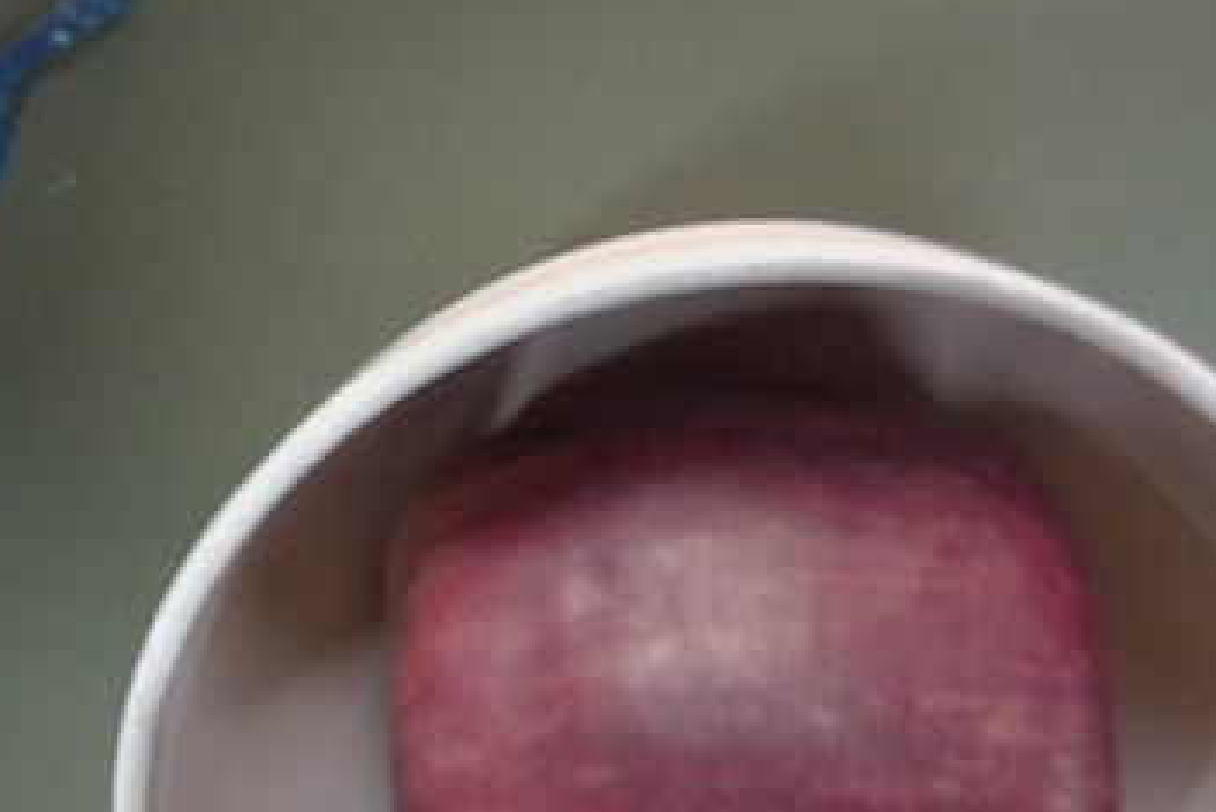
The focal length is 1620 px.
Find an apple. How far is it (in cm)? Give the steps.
Pixel: (754, 716)
Edges: (397, 779), (1111, 758)
Size in the image = √((1111 − 397)² + (779 − 758)²) = 714 px
Real size ≈ 6.1 cm
Distance = focal length × real size ÷ size in the image = 1620 × 6.1 ÷ 714 = 13.8 cm
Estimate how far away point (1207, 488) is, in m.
0.147
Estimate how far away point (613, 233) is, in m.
0.182
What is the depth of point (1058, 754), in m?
0.134
